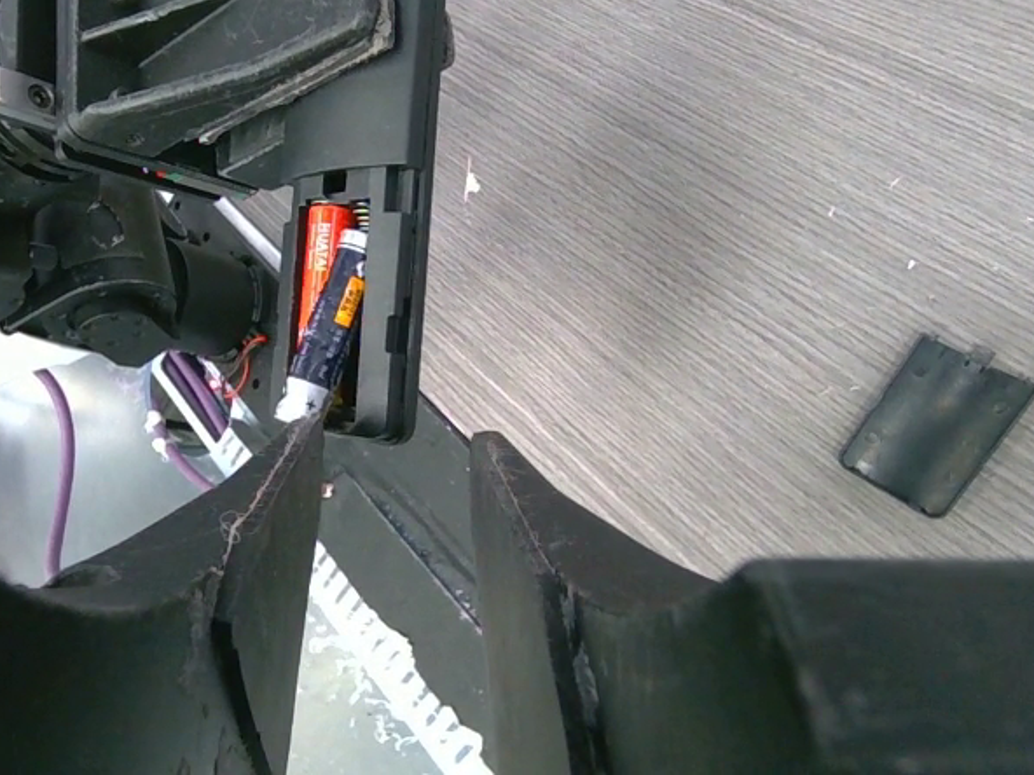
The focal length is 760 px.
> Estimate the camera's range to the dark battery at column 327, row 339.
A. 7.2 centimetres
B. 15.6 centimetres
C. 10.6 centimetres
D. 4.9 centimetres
B
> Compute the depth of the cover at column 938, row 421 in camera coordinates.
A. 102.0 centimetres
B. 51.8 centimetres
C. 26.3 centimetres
C
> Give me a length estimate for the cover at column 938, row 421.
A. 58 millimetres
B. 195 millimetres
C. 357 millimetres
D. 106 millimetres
A
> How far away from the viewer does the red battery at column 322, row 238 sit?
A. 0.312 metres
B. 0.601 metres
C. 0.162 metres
C
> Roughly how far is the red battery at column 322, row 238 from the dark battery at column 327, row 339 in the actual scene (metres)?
0.023 metres
